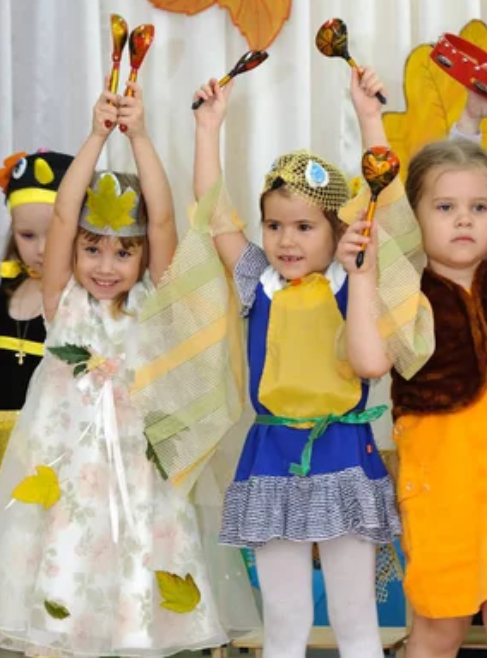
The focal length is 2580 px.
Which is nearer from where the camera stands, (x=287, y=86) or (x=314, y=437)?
(x=314, y=437)

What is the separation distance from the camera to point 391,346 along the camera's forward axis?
173 inches

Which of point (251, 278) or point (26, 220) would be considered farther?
point (26, 220)

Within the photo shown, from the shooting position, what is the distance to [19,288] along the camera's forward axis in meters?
5.76

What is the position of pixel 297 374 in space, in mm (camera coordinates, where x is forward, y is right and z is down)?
(4495, 94, 79)

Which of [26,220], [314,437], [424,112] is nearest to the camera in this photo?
[314,437]

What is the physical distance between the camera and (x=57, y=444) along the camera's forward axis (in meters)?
4.71

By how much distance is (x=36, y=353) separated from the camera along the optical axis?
568 cm

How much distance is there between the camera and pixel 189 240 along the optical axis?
468 centimetres

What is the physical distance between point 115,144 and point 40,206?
1.92m

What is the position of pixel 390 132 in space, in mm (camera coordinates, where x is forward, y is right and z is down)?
(7273, 413, -553)

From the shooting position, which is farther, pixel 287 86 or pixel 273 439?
pixel 287 86

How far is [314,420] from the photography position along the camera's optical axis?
4.50m

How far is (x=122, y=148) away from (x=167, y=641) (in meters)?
3.12

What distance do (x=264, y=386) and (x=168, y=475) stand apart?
0.26 meters

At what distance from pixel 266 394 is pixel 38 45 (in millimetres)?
3200

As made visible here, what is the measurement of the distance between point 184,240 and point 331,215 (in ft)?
0.90

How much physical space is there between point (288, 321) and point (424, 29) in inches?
117

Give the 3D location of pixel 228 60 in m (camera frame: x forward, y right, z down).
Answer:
(7.46, -0.04, -0.77)

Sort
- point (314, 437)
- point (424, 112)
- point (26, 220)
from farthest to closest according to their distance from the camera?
1. point (424, 112)
2. point (26, 220)
3. point (314, 437)

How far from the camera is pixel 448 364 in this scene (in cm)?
448

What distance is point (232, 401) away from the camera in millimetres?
4781

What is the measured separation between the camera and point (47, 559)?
455 centimetres
